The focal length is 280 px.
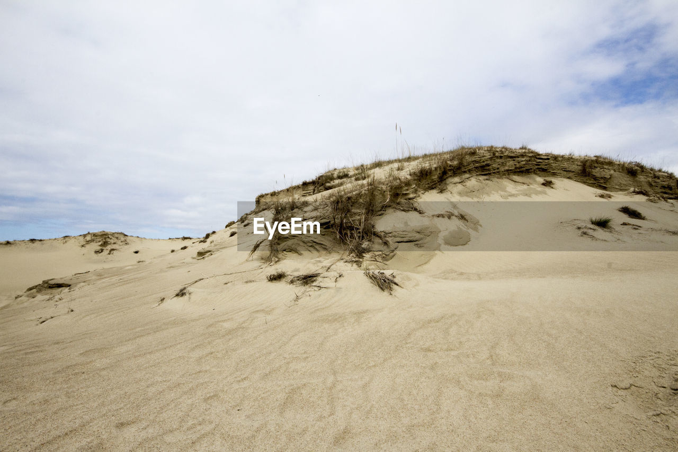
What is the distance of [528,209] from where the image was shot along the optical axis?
8.75 meters

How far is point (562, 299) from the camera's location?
370 cm

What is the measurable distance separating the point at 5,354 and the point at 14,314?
4.16 metres

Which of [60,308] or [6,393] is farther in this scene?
[60,308]

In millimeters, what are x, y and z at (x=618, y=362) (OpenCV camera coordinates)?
(2340, 1142, 2320)

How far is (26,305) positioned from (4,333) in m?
3.42

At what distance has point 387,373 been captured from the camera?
2426mm

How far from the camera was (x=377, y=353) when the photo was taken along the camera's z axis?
2.77 m

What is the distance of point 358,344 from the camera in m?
2.98

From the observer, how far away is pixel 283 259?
663 cm

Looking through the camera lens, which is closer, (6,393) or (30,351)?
(6,393)

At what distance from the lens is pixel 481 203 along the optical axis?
887 cm

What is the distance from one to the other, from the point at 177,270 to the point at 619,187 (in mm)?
15262

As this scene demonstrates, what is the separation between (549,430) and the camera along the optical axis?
1750 mm

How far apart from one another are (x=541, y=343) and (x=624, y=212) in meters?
9.28

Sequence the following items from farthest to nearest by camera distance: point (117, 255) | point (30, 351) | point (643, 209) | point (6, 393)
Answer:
point (117, 255), point (643, 209), point (30, 351), point (6, 393)

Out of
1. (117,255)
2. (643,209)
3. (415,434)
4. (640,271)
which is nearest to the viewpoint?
(415,434)

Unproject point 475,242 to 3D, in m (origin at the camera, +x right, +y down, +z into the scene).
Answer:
(3.64, 0.44, 7.40)

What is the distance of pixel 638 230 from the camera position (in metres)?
7.59

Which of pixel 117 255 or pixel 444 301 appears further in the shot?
pixel 117 255

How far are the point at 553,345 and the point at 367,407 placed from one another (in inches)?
78.1

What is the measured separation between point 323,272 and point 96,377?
3.50m

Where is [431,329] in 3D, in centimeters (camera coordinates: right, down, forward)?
(106, 118, 317)
